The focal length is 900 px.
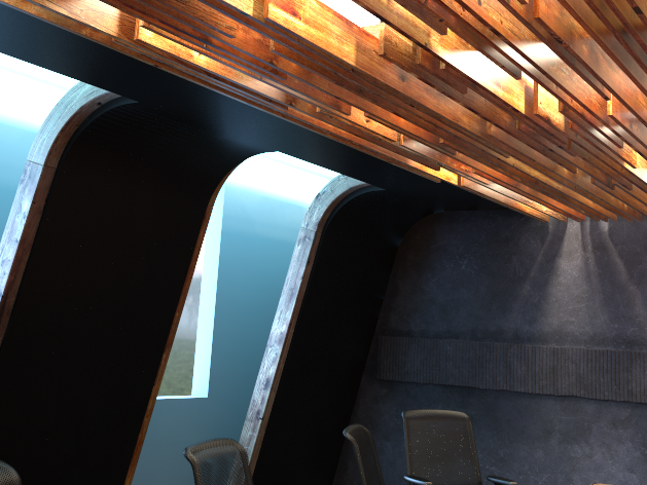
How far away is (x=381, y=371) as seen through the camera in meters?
9.82

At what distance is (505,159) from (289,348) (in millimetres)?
3321

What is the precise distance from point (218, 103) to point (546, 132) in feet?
6.38

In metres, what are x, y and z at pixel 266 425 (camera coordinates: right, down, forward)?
(-0.53, 1.68, 8.68)

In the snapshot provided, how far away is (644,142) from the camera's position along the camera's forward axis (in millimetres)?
5364

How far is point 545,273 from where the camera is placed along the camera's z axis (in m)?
9.03

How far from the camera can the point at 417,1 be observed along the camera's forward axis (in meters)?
3.24

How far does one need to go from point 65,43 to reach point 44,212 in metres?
1.71

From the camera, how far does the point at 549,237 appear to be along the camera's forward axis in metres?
9.04

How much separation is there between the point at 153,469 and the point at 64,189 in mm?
3451

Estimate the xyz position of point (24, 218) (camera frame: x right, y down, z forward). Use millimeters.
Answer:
(-1907, -155, 5741)

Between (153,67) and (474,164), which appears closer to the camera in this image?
(153,67)

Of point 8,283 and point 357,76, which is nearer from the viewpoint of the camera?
point 357,76

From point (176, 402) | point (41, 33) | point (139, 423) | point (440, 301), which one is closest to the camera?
point (41, 33)

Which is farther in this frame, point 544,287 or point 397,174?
point 544,287

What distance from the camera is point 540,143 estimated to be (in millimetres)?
5472

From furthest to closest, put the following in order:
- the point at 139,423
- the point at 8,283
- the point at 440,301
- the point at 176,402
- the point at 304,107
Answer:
1. the point at 440,301
2. the point at 176,402
3. the point at 139,423
4. the point at 8,283
5. the point at 304,107

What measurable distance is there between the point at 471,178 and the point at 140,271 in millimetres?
2574

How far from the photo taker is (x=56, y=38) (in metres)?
4.30

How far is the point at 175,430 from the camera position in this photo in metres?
8.64

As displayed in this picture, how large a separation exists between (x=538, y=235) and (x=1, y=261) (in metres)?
5.35

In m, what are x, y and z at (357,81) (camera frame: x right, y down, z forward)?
(0.17, -0.79, 4.40)

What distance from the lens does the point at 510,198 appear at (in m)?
8.00
